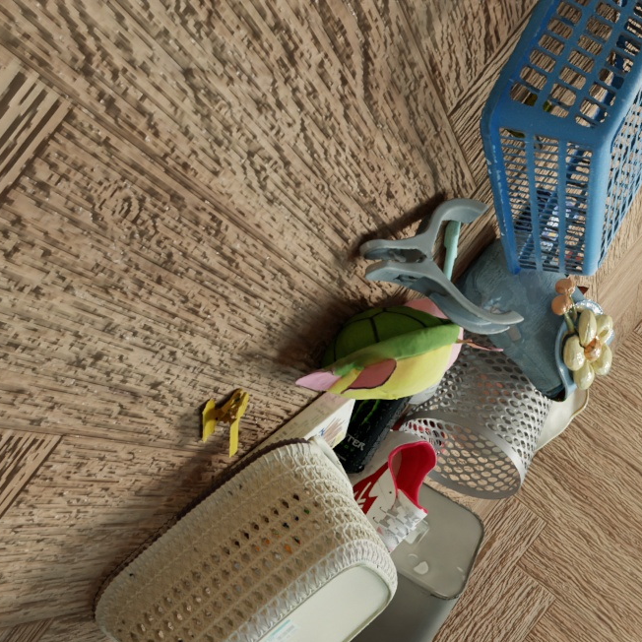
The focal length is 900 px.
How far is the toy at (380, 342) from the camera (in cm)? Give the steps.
Edges: (296, 383), (463, 327)
True size ≈ 16.1 cm
Size in the image = sqrt((463 - 296)^2 + (383 - 327)^2) = 176 px
Distance = focal length * true size / size in the image = 900 * 16.1 / 176 = 82.3 cm
